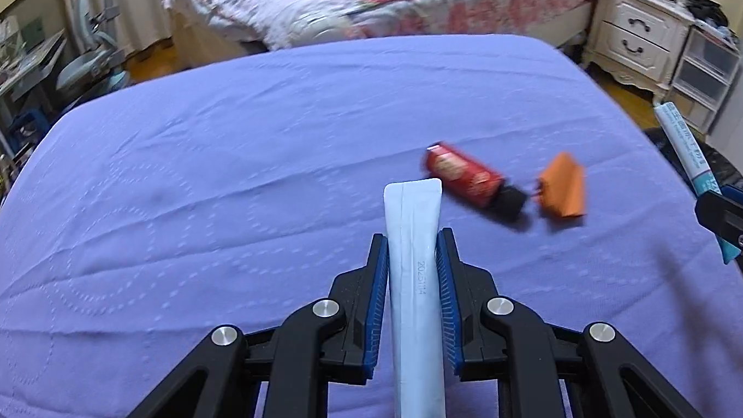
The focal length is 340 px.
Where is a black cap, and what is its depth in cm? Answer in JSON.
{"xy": [508, 204], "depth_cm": 19.3}
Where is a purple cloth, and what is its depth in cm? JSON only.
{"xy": [183, 204], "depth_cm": 20.0}
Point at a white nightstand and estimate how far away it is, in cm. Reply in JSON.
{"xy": [639, 34], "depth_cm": 133.6}
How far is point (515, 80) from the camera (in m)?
0.322
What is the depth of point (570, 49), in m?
1.560
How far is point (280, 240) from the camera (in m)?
0.186
